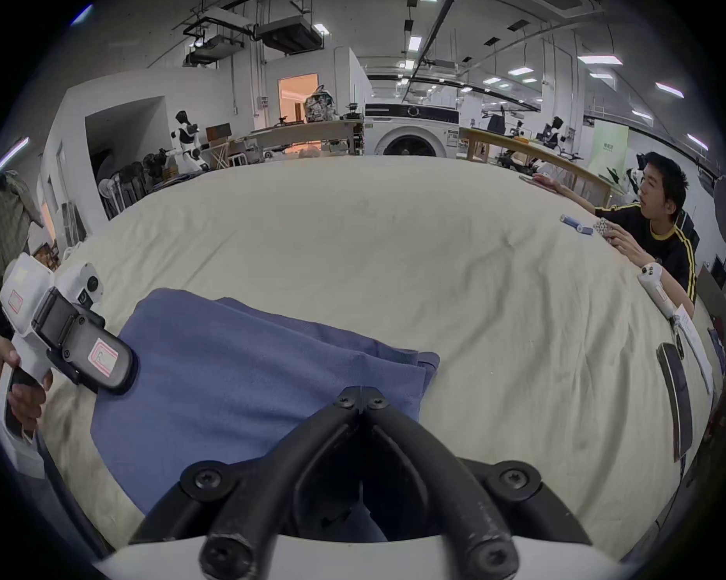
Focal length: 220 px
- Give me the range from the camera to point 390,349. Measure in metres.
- Around 0.180 metres.
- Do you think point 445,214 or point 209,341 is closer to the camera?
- Point 209,341.
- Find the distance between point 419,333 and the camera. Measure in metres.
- Around 0.158 metres.
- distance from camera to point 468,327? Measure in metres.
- Around 0.159 metres.
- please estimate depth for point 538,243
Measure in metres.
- Around 0.258 metres.
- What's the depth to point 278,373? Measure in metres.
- Around 0.169 metres.
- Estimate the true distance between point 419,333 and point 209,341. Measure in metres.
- Around 0.191 metres.
